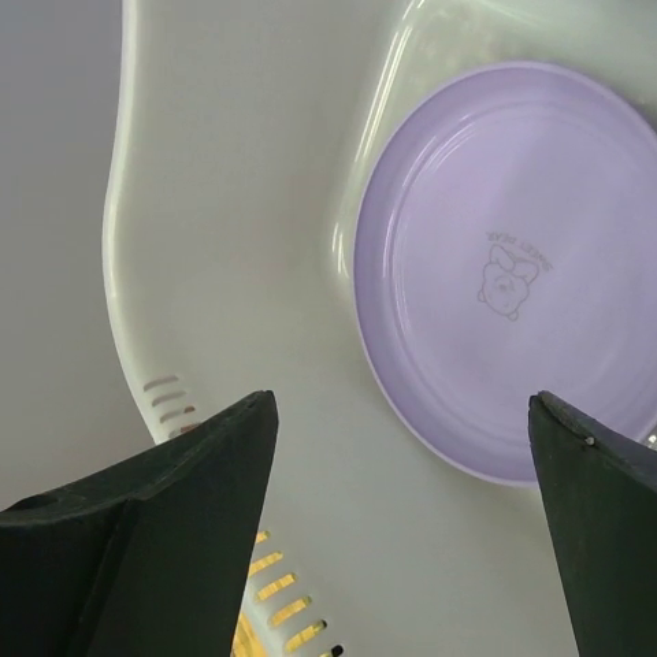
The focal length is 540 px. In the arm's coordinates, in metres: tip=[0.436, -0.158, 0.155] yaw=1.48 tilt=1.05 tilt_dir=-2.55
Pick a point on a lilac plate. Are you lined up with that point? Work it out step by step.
Lilac plate: pixel (529, 247)
Going straight down, the gripper lands at: (624, 348)
Error right in the image ≈ -0.050 m
Error up in the image ≈ 0.046 m
Image right, in the arm's axes = (cos(yaw), sin(yaw)) = (cos(1.48), sin(1.48)) = (0.091, 0.996)
Image up, in the arm's axes = (-sin(yaw), cos(yaw)) = (-0.996, 0.091)
Move = error right × image right + error up × image up = -0.050 × (0.091, 0.996) + 0.046 × (-0.996, 0.091) = (-0.050, -0.046) m
Target = tip + move = (0.436, -0.158) + (-0.050, -0.046) = (0.386, -0.204) m
Distance to move = √((-0.050)² + (-0.046)²) = 0.068 m
Lined up (within 0.02 m)? 0.068 ≥ 0.02, so no
